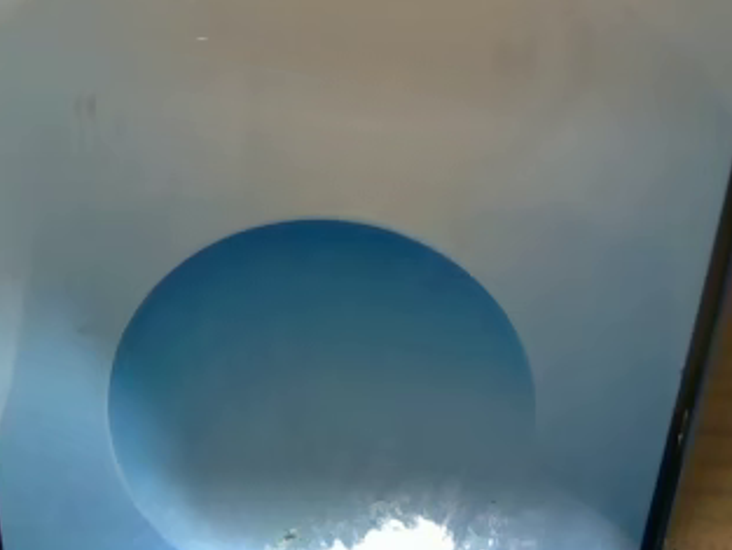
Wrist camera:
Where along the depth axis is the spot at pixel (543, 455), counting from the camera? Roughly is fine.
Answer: 77 mm or so.
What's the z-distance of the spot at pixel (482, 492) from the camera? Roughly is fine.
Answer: The spot at pixel (482, 492) sits about 78 mm away.
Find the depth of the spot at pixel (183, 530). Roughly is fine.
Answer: Close to 78 mm.
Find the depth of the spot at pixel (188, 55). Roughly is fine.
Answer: Roughly 63 mm from the viewpoint.
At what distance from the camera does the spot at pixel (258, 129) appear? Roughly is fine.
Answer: 65 mm or so.
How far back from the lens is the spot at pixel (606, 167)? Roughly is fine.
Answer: The camera is 67 mm from the spot at pixel (606, 167).
